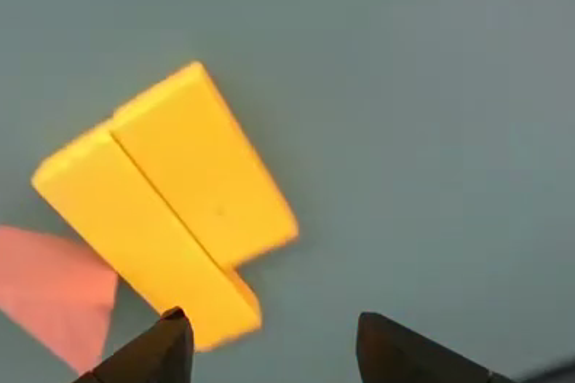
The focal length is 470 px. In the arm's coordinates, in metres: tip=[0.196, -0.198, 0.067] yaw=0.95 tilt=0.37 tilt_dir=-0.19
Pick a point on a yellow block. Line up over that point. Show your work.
Yellow block: pixel (89, 179)
Where the gripper would land: (241, 209)
Gap right in the picture ≈ -0.045 m
Gap up in the picture ≈ 0.013 m
Picture right, in the arm's axes = (cos(yaw), sin(yaw)) = (cos(0.95), sin(0.95)) = (0.582, 0.813)
Picture up, in the arm's axes = (-sin(yaw), cos(yaw)) = (-0.813, 0.582)
Move = gap right × picture right + gap up × picture up = -0.045 × (0.582, 0.813) + 0.013 × (-0.813, 0.582) = (-0.037, -0.029) m
Target = tip + move = (0.196, -0.198) + (-0.037, -0.029) = (0.159, -0.227) m
Length of the move = √((-0.037)² + (-0.029)²) = 0.047 m
Lined up to begin with (within 0.02 m)? 0.047 ≥ 0.02, so no
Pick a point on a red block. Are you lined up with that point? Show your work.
Red block: pixel (41, 274)
Where the gripper would land: (241, 209)
Gap right in the picture ≈ -0.066 m
Gap up in the picture ≈ -0.019 m
Picture right, in the arm's axes = (cos(yaw), sin(yaw)) = (cos(0.95), sin(0.95)) = (0.582, 0.813)
Picture up, in the arm's axes = (-sin(yaw), cos(yaw)) = (-0.813, 0.582)
Move = gap right × picture right + gap up × picture up = -0.066 × (0.582, 0.813) + (-0.019) × (-0.813, 0.582) = (-0.023, -0.065) m
Target = tip + move = (0.196, -0.198) + (-0.023, -0.065) = (0.173, -0.263) m
Length of the move = √((-0.023)² + (-0.065)²) = 0.069 m
Lined up (within 0.02 m)? 0.069 ≥ 0.02, so no
